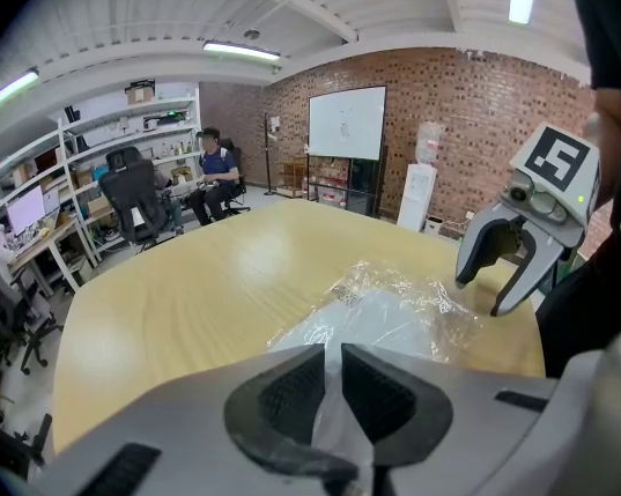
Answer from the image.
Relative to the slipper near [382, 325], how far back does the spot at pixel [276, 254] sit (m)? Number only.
0.120

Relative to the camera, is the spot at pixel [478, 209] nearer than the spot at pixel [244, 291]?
no

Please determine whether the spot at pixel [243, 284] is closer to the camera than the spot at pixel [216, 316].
no

